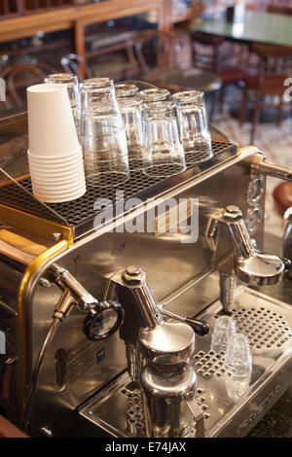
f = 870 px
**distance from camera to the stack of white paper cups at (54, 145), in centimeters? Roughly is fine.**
It's about 116 centimeters away.

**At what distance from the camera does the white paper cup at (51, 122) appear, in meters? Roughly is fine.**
Depth: 1.15 meters.

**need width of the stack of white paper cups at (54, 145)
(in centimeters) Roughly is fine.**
Somewhere near 7 centimeters.

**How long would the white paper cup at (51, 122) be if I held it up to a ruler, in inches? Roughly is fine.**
It's 4 inches long.

